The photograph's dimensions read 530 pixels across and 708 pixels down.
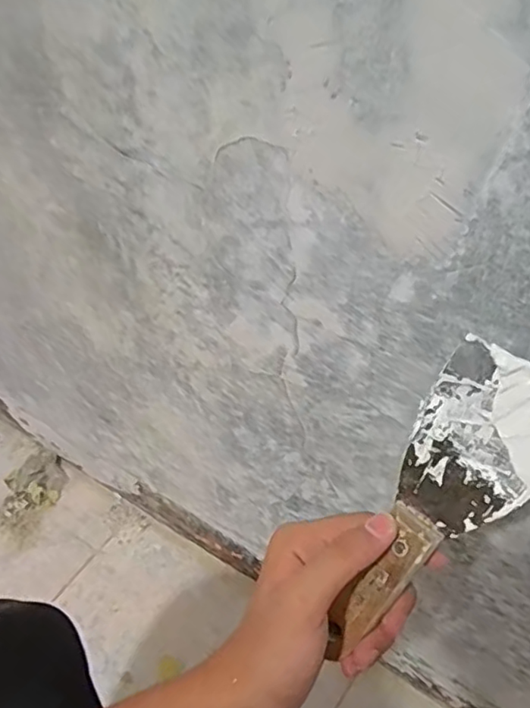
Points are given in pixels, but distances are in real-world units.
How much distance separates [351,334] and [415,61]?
17.0cm

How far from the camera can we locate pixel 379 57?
26.7cm

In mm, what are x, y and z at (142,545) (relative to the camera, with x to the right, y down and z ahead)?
(-176, 279, 876)

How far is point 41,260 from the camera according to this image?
1.881 ft

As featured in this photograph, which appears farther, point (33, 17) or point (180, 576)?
point (180, 576)

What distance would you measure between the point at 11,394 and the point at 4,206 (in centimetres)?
44.2

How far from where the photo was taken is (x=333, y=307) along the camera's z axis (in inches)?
15.08

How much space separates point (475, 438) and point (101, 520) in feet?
2.393

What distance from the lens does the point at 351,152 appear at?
0.305m

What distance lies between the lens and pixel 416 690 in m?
0.723

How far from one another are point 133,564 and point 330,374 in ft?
1.868

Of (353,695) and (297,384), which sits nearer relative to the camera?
(297,384)

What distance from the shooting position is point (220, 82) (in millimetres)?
327

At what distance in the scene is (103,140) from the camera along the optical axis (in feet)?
1.355

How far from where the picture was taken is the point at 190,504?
78.9 cm

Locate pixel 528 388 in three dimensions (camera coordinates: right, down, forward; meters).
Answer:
(0.124, 0.017, 0.276)

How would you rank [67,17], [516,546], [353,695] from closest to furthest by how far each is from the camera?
[67,17]
[516,546]
[353,695]

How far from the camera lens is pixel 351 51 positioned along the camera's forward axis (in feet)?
0.899

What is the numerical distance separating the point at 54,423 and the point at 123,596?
0.262m

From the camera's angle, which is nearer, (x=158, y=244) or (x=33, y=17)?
(x=33, y=17)

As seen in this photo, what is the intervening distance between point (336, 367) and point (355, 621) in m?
0.168

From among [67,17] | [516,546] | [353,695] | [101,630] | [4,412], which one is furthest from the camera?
[4,412]

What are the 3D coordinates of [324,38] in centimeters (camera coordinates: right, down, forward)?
(2.7, -14.0, 27.8)
